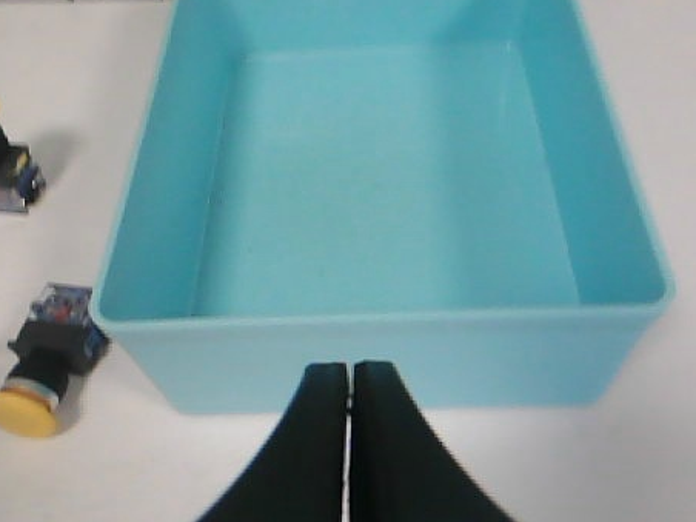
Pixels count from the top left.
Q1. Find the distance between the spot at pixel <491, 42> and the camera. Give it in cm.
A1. Roughly 55 cm

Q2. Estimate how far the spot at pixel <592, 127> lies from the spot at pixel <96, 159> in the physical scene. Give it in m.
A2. Roughly 0.33 m

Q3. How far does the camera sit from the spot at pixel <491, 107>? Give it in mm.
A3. Roughly 509 mm

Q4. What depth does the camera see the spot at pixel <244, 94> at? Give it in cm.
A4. Roughly 54 cm

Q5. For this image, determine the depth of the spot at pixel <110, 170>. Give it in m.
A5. Roughly 0.51 m

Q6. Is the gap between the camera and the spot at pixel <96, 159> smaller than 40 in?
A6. Yes

